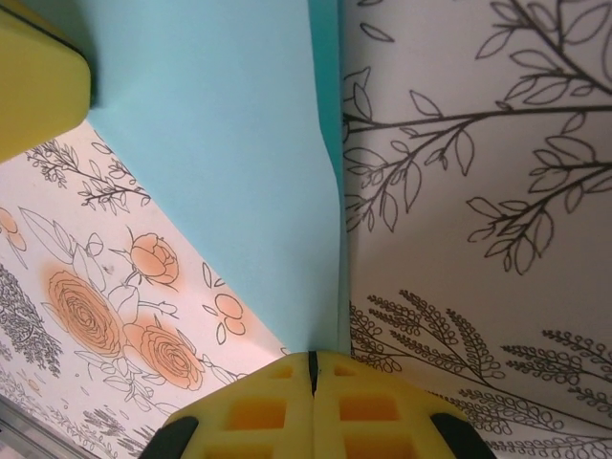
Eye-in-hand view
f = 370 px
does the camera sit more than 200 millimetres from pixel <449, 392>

no

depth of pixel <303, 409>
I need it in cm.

The camera sees pixel <303, 409> at a depth of 6.4 centimetres.

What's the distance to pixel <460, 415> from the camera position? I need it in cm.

Pixel <460, 415> has a depth from the camera of 6.2 centimetres.

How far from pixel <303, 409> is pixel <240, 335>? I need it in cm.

The Euclidean distance from pixel <240, 335> to pixel <303, 409> measures 4.3 centimetres.

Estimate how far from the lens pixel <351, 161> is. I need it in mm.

In this image, the depth of pixel <351, 161> is roughly 68 millimetres.

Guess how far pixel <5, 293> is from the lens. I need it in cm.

The distance from the camera to pixel <5, 293> is 16.3 centimetres.

